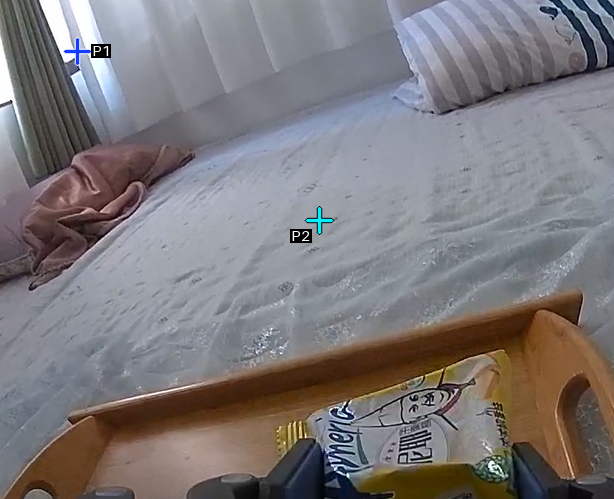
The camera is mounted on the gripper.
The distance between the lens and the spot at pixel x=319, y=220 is 0.69 metres.
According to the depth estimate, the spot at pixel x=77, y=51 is 1.66 metres from the camera.
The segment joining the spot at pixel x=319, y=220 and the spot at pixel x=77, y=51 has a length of 1.36 metres.
